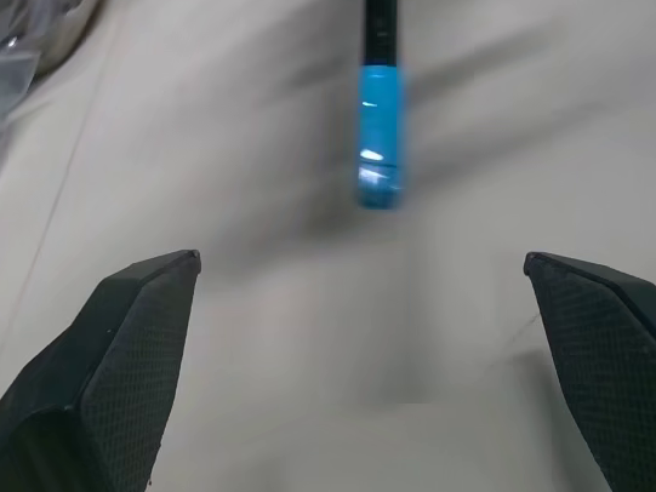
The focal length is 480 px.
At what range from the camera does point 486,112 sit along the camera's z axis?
154 mm

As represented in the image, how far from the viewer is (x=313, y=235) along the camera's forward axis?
163mm

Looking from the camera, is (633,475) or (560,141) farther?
(560,141)

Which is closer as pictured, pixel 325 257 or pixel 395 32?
pixel 395 32

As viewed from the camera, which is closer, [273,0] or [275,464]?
[275,464]

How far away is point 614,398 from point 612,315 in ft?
0.041

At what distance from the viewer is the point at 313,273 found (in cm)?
15.5

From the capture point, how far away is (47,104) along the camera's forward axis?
1.325 feet

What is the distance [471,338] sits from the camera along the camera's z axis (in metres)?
0.120

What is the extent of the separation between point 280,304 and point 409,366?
4.8 cm

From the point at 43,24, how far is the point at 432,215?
45.3 centimetres

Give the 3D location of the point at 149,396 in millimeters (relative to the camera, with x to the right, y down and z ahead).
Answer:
(-28, 23, 74)

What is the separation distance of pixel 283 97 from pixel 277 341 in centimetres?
11.9

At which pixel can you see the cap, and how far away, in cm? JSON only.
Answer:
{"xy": [377, 135], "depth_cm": 9.7}

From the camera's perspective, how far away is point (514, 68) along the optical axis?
0.517ft

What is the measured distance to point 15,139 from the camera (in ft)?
1.309

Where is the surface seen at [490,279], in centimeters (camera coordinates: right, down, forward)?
(4.2, 0.9, 12.5)

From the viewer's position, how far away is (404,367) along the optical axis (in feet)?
0.409
